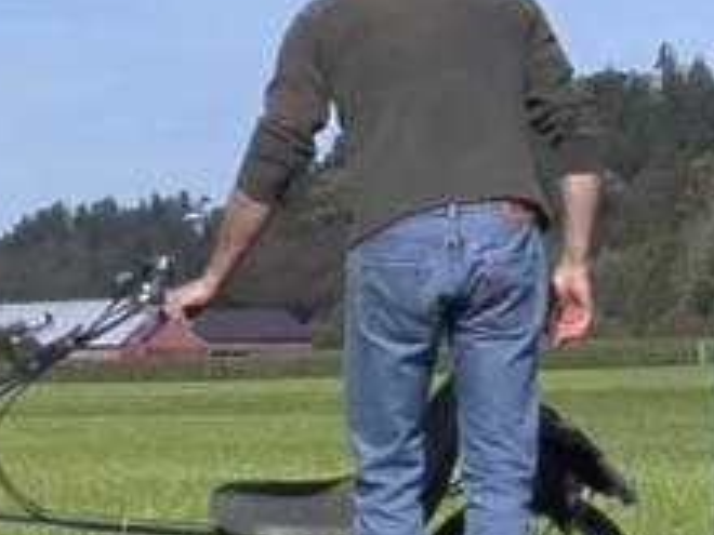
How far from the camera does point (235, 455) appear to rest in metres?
34.5

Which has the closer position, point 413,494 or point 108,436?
point 413,494

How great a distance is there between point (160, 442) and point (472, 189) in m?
33.4

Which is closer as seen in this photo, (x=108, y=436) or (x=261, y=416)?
(x=108, y=436)

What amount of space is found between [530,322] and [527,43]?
2.36ft

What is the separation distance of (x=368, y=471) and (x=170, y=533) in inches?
43.0

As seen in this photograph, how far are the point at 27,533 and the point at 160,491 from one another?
237 inches

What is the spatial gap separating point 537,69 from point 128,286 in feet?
4.48

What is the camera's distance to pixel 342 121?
25.0 feet

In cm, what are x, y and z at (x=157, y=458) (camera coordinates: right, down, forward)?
(-222, 215, 3355)

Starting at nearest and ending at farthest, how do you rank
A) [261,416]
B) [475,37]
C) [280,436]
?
[475,37] → [280,436] → [261,416]

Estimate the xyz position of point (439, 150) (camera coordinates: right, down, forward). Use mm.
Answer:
(207, -293, 7441)

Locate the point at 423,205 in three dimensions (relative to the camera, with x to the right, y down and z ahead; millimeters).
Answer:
(166, -154, 7418)

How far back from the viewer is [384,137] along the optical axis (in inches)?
295

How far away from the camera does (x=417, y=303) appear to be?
7.42 m

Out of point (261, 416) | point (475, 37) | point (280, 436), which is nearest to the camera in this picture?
point (475, 37)

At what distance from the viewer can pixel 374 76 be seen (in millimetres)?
7522

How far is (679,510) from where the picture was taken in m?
18.3

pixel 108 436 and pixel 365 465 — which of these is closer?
pixel 365 465

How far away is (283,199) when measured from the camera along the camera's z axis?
7836 mm

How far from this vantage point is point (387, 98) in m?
7.50

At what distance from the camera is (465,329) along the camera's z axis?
754cm

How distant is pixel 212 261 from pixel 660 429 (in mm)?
33183
